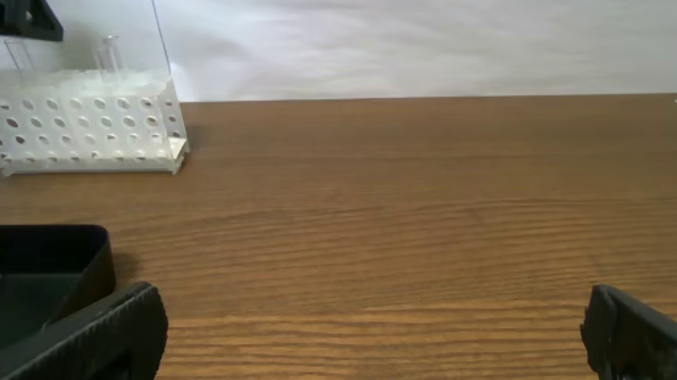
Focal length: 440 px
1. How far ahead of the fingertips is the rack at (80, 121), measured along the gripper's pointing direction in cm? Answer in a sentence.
The axial distance from the jaws to the rack at (80, 121) is 32.2 cm.
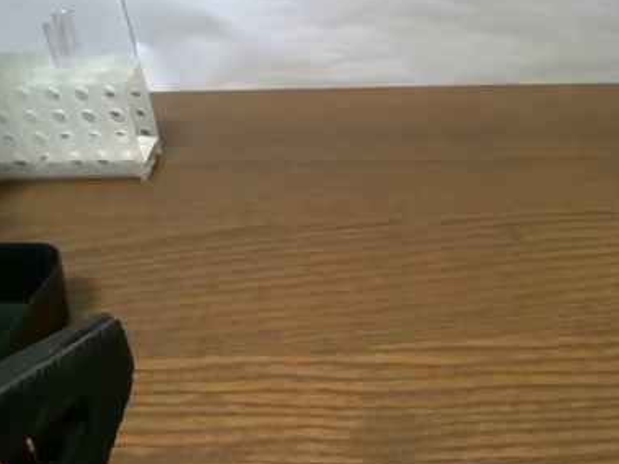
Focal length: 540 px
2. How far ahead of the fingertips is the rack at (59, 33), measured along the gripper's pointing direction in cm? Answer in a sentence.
The axial distance from the jaws to the rack at (59, 33) is 35.3 cm.
